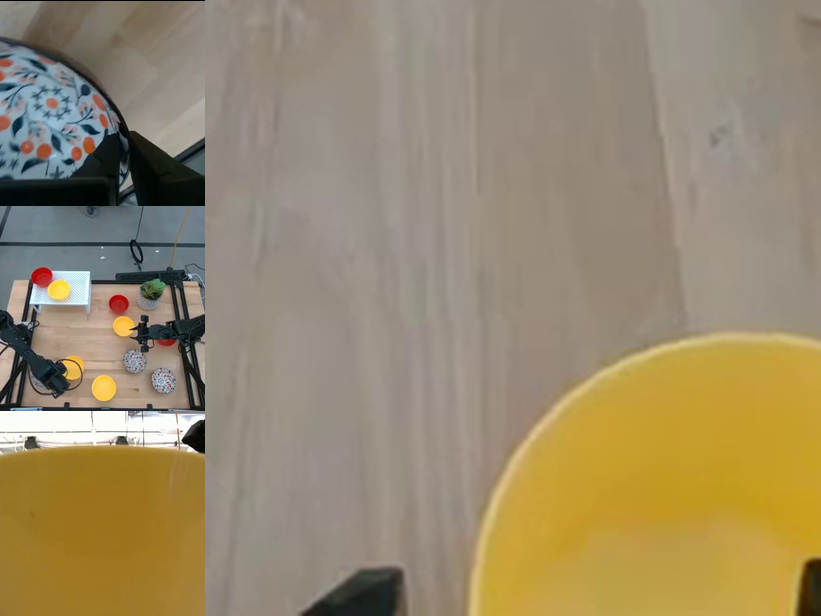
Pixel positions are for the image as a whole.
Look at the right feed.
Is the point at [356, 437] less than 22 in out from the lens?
Yes
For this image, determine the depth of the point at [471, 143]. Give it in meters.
0.292 m
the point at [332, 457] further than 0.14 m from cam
Yes
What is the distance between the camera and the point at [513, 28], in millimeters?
321 mm
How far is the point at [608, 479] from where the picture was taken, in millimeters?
218 mm
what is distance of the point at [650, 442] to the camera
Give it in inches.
8.6 in
